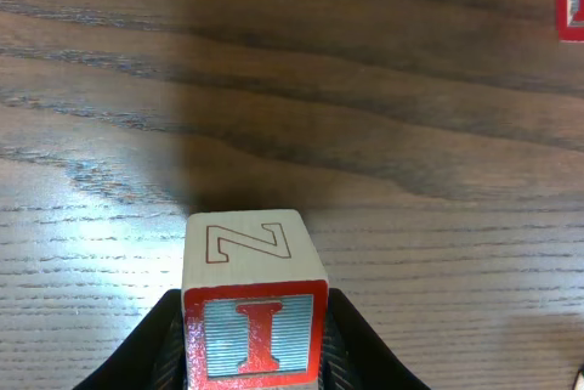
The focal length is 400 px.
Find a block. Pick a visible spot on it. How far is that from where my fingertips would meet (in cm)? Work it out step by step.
Where the fingertips would meet: pixel (246, 311), depth ≈ 9.5 cm
Block: pixel (254, 273), depth ≈ 8.1 cm
Ahead = object depth - fingertip depth = 8.1 - 9.5 = -1.4 cm
Right of the fingertips ≈ 0.2 cm
Down from the fingertips ≈ -1.3 cm
Total distance = sqrt(ahead^2 + right^2 + down^2) = sqrt((-1.4)^2 + 0.2^2 + (-1.3)^2) = 1.9 cm
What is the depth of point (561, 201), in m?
0.121
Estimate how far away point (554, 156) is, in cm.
11.6
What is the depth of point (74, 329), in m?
0.124
